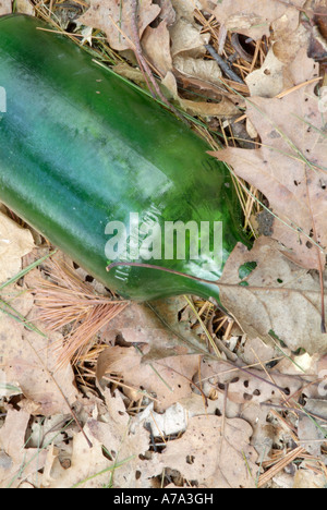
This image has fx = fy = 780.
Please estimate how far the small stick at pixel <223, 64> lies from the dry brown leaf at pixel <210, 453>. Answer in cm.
25.3 centimetres.

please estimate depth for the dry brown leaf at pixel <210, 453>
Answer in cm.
51.3 centimetres.

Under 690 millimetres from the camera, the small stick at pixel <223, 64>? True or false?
True.

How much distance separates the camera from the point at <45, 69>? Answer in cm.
46.4 centimetres.

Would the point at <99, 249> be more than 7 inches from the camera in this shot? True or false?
True.

